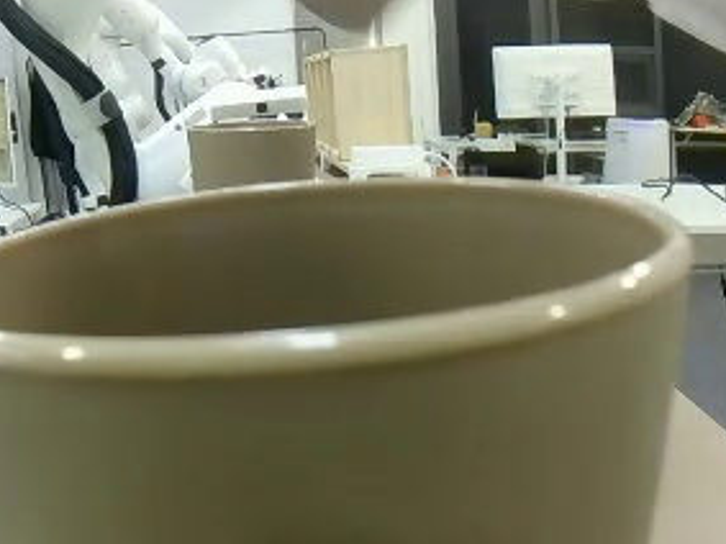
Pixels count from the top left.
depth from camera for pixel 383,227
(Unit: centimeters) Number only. 11.6
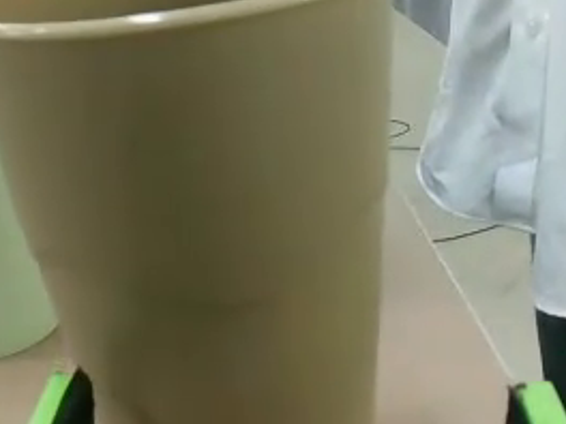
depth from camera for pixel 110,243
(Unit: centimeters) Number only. 13.3
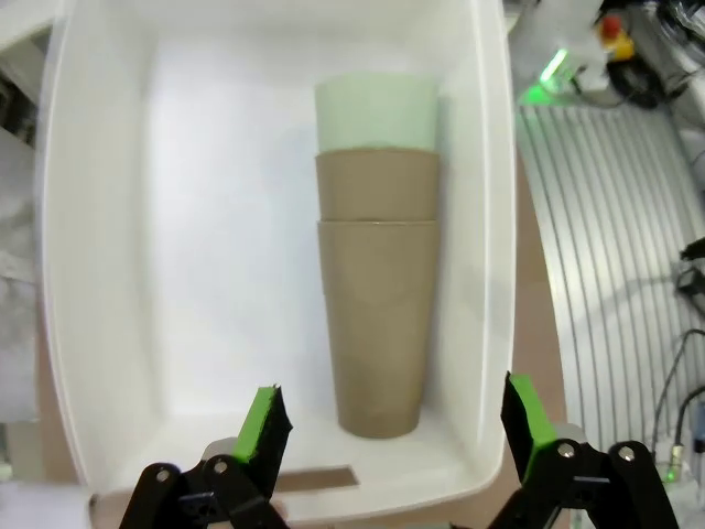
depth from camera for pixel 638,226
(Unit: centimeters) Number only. 55.9
